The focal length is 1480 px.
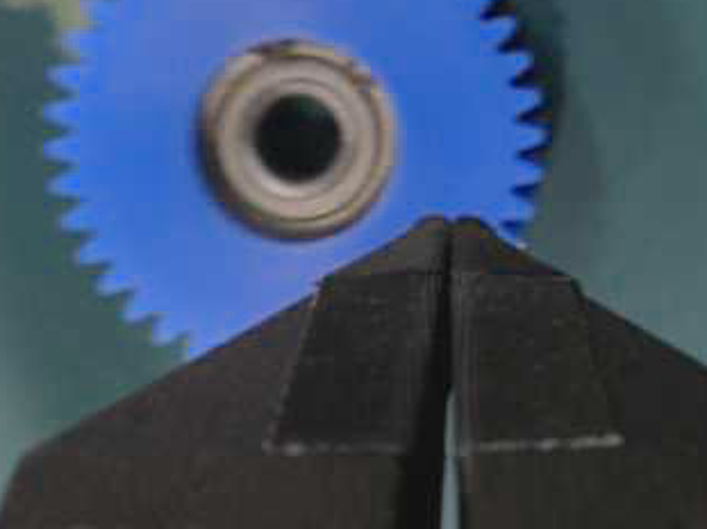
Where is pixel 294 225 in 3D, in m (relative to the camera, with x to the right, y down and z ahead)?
(-0.010, -0.007, 0.250)

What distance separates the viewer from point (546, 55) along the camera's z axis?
0.254m

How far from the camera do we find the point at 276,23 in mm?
241

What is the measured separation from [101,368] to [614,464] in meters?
0.200

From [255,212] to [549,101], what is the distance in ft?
0.179

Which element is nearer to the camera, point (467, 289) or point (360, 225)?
point (467, 289)

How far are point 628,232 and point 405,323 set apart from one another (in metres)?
0.147

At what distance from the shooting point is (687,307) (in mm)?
259

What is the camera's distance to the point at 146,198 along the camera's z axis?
0.249 metres

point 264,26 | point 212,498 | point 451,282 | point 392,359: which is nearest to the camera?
point 212,498

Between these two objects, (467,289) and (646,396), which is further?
(467,289)

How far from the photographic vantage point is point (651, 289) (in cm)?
26.0

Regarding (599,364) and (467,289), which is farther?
(467,289)

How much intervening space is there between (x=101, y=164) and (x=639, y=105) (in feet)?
0.303

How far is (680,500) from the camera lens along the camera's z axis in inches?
3.24

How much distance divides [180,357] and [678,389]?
18.4 centimetres

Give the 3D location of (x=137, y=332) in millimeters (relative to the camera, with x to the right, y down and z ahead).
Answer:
(-39, 12, 275)

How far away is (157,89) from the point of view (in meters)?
0.246

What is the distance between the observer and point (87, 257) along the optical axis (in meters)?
0.253

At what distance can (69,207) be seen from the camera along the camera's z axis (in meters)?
0.272

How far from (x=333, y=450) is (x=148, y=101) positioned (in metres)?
0.162

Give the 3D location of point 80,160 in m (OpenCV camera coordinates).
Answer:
(-0.045, -0.017, 0.250)

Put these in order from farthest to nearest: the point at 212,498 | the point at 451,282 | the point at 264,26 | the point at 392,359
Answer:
the point at 264,26
the point at 451,282
the point at 392,359
the point at 212,498
